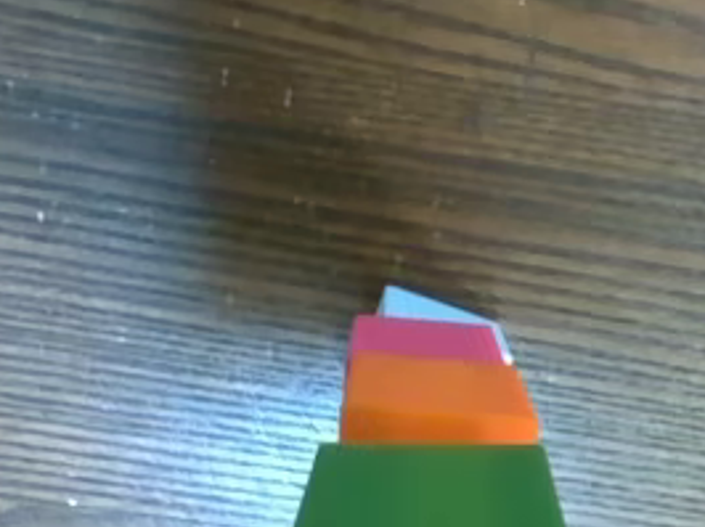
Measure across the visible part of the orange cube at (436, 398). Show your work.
Actual size ~ 2.4 cm
Edges: (346, 396), (529, 401)
Apparent size = sqrt((529 - 346)**2 + (401 - 396)**2) = 183 px
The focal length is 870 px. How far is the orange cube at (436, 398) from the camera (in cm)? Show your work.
Distance = focal length * actual size / apparent size = 870 * 2.4 / 183 = 11.4 cm
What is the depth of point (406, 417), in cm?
11.0
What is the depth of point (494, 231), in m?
0.18
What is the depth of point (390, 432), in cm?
10.9
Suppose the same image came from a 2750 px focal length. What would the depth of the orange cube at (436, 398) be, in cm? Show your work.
Distance = focal length * actual size / apparent size = 2750 * 2.4 / 183 = 36.1 cm
